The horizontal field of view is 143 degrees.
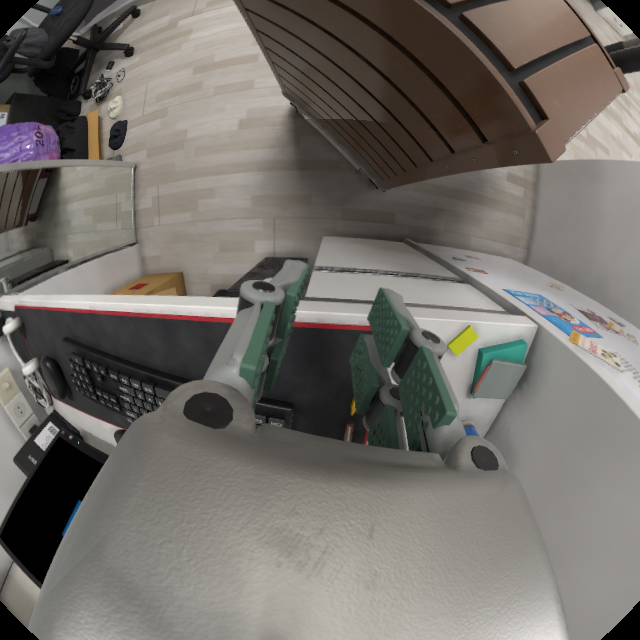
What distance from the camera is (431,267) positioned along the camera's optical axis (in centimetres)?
55.9

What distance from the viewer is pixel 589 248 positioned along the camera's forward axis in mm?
535

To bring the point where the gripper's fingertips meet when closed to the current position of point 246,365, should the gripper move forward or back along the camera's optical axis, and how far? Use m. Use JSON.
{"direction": "back", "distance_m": 0.077}

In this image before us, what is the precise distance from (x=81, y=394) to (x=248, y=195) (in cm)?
88.1

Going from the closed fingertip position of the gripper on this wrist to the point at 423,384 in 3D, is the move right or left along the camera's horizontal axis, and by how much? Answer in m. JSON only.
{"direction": "right", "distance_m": 0.027}

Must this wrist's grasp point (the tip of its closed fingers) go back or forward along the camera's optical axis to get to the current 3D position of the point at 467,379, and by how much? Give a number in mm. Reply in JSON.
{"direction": "forward", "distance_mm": 169}

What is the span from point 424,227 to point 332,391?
2.864 ft

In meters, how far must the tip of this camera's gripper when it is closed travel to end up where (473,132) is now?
0.247

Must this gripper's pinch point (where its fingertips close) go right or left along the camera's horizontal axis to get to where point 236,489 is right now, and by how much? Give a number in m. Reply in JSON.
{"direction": "left", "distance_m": 0.016}

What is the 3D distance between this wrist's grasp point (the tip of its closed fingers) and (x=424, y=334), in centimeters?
5.1

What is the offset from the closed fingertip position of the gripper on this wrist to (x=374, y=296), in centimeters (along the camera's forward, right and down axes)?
(22.4, 7.1, -3.9)

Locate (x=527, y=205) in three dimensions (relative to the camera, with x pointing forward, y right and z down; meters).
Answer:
(0.826, 0.958, -0.529)

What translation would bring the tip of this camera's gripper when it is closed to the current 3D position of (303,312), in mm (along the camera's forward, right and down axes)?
(139, -23, -14)

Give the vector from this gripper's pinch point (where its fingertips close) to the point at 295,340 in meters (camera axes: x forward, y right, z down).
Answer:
(0.150, -0.032, 0.017)

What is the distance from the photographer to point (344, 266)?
0.506 metres

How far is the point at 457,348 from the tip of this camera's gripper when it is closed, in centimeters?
21.4

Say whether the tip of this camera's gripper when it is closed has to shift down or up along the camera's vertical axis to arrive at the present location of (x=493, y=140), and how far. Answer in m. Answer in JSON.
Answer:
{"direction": "up", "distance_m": 0.173}

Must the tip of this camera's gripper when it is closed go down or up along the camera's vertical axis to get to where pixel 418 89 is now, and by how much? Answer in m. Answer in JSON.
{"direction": "up", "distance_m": 0.255}

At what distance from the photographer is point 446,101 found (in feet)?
0.546

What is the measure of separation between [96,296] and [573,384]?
66.3 centimetres
